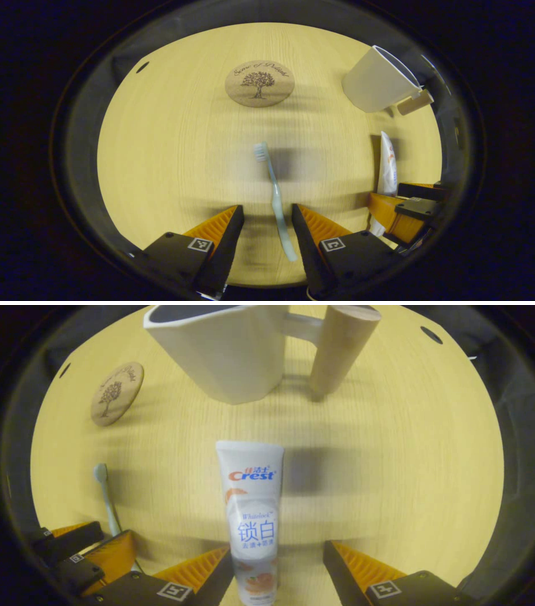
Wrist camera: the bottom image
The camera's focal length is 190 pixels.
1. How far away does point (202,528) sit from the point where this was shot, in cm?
10.9 centimetres from the camera.
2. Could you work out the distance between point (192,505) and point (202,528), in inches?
Just about 0.8 inches.
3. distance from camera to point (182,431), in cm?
Depth: 11.3 centimetres.
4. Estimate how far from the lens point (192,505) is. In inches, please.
The camera is 4.3 inches from point (192,505).
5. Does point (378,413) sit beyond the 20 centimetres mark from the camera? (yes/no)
No.
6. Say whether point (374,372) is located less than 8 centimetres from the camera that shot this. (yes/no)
No.
